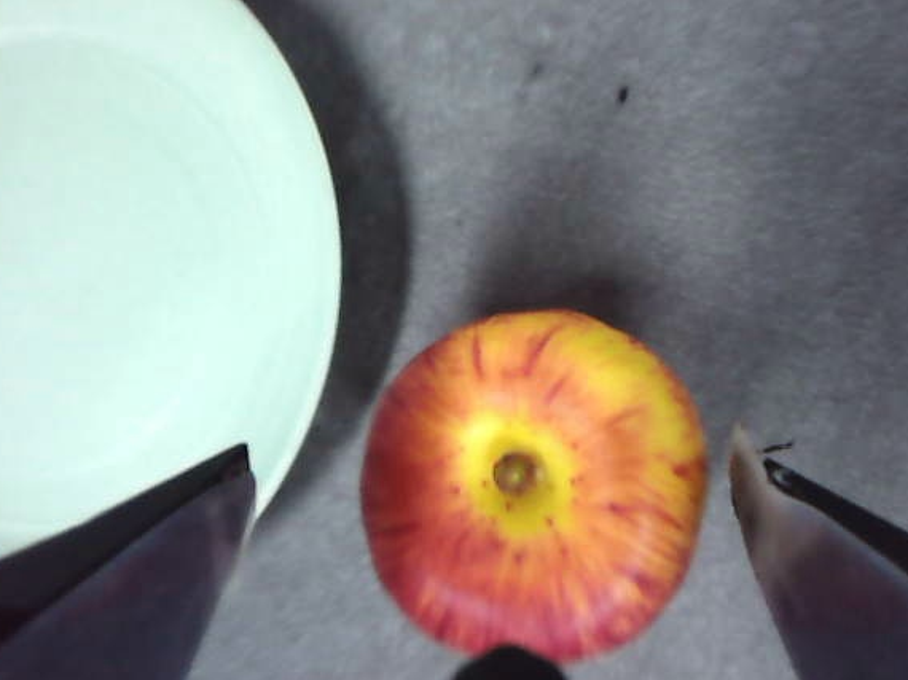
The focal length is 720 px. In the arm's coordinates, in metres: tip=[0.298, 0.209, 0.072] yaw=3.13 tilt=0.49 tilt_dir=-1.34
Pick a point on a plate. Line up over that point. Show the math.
Plate: at (120, 247)
Going straight down, the gripper lands at: (498, 464)
Error right in the picture ≈ -0.115 m
Error up in the picture ≈ 0.053 m
Picture right, in the arm's axes = (cos(yaw), sin(yaw)) = (cos(3.13), sin(3.13)) = (-1.000, 0.012)
Picture up, in the arm's axes = (-sin(yaw), cos(yaw)) = (-0.012, -1.000)
Move = error right · picture right + error up · picture up = -0.115 · (-1.000, 0.012) + 0.053 · (-0.012, -1.000) = (0.114, -0.054) m
New position = tip + move = (0.298, 0.209) + (0.114, -0.054) = (0.412, 0.155) m
Distance to move = √(0.114² + (-0.054)²) = 0.126 m
Lined up before moving (within 0.02 m)? 0.126 ≥ 0.02, so no
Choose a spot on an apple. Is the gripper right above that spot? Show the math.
Apple: at (532, 480)
Going straight down, the gripper lands at: (498, 464)
Error right in the picture ≈ 0.007 m
Error up in the picture ≈ -0.003 m
Picture right, in the arm's axes = (cos(yaw), sin(yaw)) = (cos(3.13), sin(3.13)) = (-1.000, 0.012)
Picture up, in the arm's axes = (-sin(yaw), cos(yaw)) = (-0.012, -1.000)
Move = error right · picture right + error up · picture up = 0.007 · (-1.000, 0.012) + (-0.003) · (-0.012, -1.000) = (-0.007, 0.003) m
New position = tip + move = (0.298, 0.209) + (-0.007, 0.003) = (0.291, 0.212) m
Distance to move = √((-0.007)² + 0.003²) = 0.008 m
Lined up (within 0.02 m)? 0.008 < 0.02, so yes
